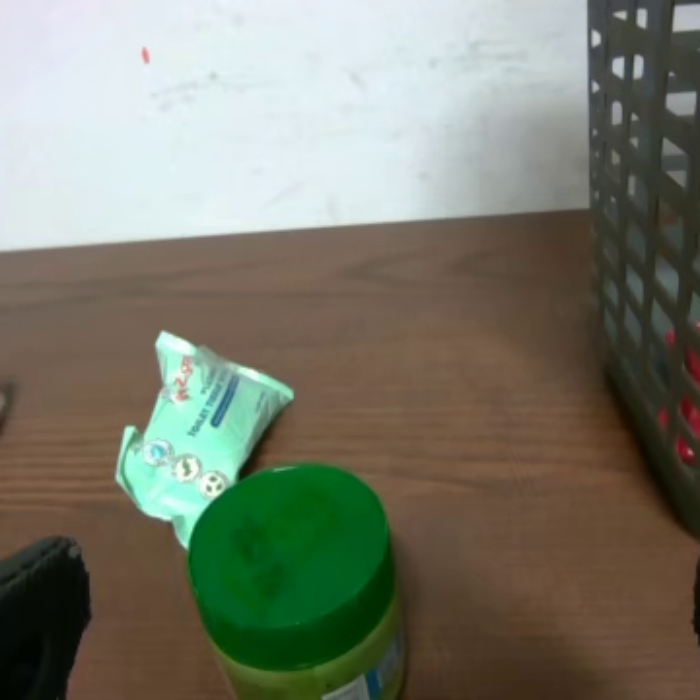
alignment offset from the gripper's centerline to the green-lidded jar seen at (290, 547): left 0.030 m, then down 0.074 m
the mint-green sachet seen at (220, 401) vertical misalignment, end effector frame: down 0.100 m
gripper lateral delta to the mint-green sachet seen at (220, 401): left 0.088 m
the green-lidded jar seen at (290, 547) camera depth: 0.203 m
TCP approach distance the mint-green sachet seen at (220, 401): 0.220 m
